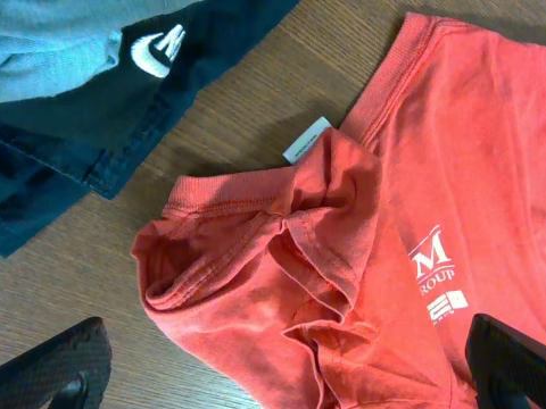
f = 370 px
Prompt: Compared with the spot now at the image centre, does the grey garment at (15, 50) slip out of the picture later or earlier when the camera turns right?
Response: earlier

Prompt: To tow the grey garment at (15, 50) toward the nearer side edge of the picture, do you pull it left?
Response: yes

Prompt: If the frame stays fixed, which way must the picture move to put the dark garment at (10, 174) in the centre, left or right?
Response: right

